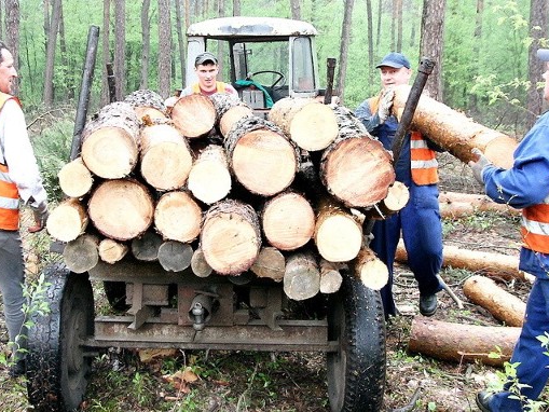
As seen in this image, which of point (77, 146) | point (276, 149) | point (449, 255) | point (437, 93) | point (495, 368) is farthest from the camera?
point (437, 93)

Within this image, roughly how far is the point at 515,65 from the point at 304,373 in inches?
992

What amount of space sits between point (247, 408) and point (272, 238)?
1.34 metres

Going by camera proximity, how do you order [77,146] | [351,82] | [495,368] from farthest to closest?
[351,82], [495,368], [77,146]

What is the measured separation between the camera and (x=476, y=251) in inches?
244

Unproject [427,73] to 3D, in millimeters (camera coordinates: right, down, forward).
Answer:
(870, -751, 3167)

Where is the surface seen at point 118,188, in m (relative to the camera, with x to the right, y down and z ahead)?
(-0.82, -0.09, 2.94)

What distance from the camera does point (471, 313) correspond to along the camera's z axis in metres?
5.21

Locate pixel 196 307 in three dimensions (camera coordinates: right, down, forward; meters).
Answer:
(-0.45, 0.59, 3.26)

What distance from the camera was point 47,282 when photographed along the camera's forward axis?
3.36 m

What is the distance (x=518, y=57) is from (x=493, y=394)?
25.1 meters

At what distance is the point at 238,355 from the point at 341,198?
6.40 ft

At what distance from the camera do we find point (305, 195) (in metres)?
3.26

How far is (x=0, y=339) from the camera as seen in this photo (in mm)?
4493

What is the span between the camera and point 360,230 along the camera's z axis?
2885 mm

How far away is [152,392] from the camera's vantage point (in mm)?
3774

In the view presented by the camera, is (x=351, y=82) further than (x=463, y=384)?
Yes

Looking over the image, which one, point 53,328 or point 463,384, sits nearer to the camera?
point 53,328

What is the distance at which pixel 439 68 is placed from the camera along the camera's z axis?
8.76 m

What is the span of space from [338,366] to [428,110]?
1890 mm

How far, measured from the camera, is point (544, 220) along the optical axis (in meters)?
3.01

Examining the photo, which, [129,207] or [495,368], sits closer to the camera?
[129,207]

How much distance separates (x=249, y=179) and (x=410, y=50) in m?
34.2
